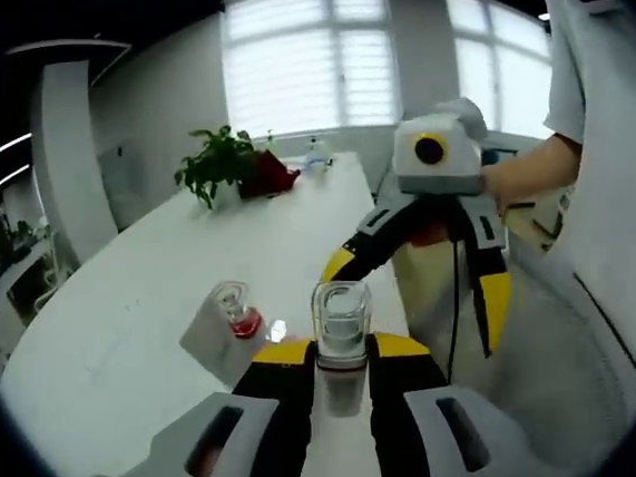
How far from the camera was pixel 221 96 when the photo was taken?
206.1cm

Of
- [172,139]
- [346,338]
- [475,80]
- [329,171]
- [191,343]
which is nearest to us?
[346,338]

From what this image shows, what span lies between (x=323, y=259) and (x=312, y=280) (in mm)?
88

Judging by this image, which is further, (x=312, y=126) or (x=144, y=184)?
(x=144, y=184)

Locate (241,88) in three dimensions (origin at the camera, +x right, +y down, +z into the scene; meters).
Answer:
(-0.845, -1.585, 2.068)

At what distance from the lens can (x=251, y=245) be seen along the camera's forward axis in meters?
0.722

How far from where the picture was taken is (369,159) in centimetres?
235.6

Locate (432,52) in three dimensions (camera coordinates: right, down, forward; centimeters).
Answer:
(115.1, -188.0, 163.8)

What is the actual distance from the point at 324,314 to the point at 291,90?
251.7 cm

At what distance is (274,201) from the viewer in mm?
1040

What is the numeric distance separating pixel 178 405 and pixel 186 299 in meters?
0.293

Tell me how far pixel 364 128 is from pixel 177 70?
2.313m

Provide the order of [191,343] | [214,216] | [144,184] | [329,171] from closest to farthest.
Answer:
[191,343], [214,216], [329,171], [144,184]

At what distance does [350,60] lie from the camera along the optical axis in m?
1.863

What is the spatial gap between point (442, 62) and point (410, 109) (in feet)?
2.258

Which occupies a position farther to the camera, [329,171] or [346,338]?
[329,171]

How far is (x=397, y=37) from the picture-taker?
1614mm

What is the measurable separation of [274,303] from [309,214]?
44.6cm

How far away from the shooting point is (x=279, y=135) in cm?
231.4

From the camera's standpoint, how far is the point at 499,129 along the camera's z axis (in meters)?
1.931

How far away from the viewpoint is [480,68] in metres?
1.603

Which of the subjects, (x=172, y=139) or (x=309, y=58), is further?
(x=172, y=139)

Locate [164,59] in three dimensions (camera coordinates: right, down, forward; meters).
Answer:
(-1.911, -2.114, 1.771)
